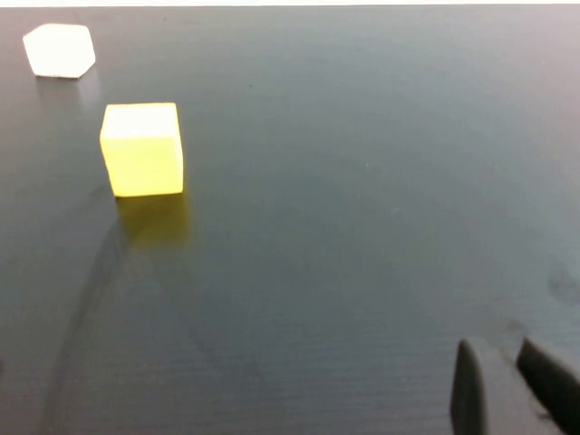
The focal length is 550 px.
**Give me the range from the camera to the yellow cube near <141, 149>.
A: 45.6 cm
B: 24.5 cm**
B

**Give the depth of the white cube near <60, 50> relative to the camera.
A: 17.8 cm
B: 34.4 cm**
B

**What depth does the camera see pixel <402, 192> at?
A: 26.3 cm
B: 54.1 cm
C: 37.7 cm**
A

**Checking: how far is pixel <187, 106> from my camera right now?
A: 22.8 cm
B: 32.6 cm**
B

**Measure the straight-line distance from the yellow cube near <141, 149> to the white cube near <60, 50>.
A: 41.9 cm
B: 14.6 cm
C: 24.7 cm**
B

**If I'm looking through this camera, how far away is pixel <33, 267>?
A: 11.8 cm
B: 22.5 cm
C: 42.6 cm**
B

